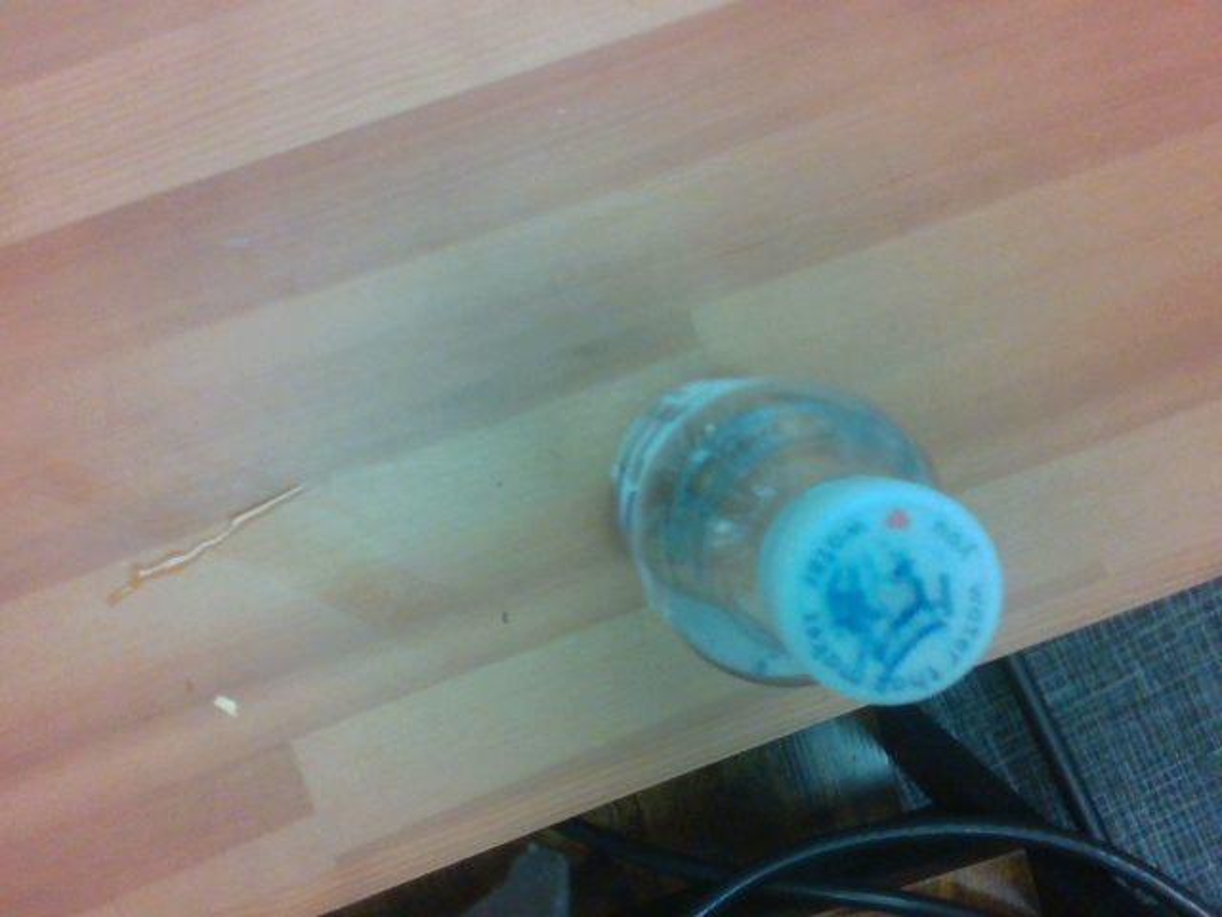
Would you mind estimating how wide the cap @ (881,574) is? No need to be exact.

4 centimeters.

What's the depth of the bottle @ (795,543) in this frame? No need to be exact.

17 centimeters.

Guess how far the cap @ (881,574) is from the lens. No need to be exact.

17 centimeters.

